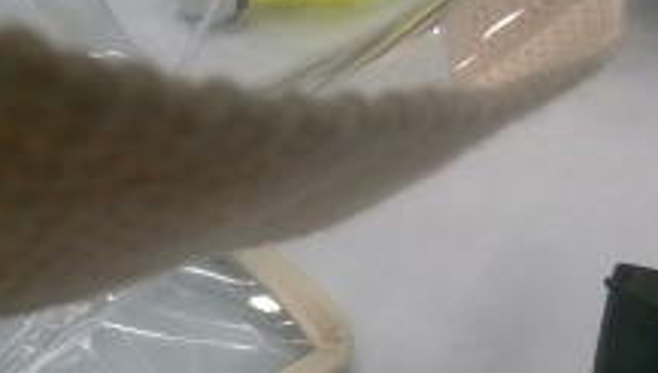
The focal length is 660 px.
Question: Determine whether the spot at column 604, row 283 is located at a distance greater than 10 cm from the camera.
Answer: yes

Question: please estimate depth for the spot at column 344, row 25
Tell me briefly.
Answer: Roughly 29.9 cm from the viewpoint.

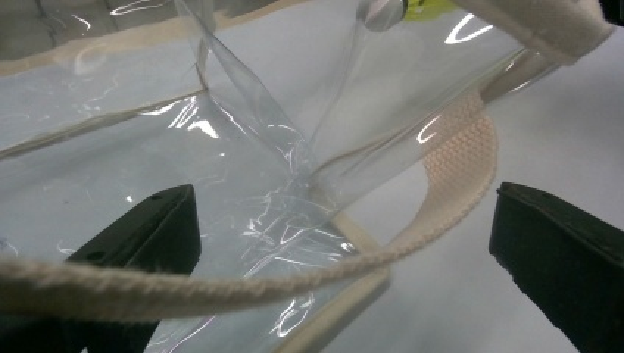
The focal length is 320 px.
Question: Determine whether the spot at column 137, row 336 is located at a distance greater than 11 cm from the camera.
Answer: no

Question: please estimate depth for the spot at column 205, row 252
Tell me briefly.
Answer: Roughly 18.4 cm from the viewpoint.

